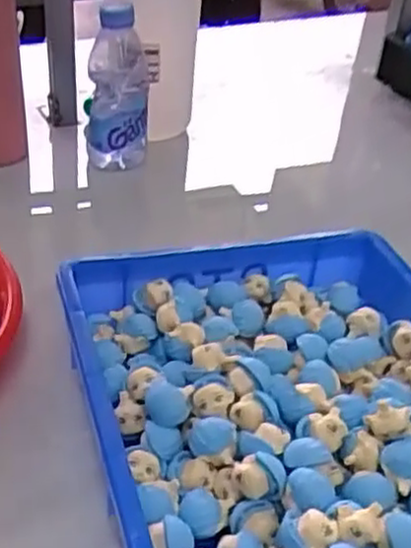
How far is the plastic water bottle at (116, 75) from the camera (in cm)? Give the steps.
Endpoints: (121, 2), (113, 169)
True size ~ 16.3 cm
Size in the image = sqrt((121 - 113)**2 + (169 - 2)**2) = 167 px
Focal length ~ 750 px
Distance = focal length * true size / size in the image = 750 * 16.3 / 167 = 73.2 cm
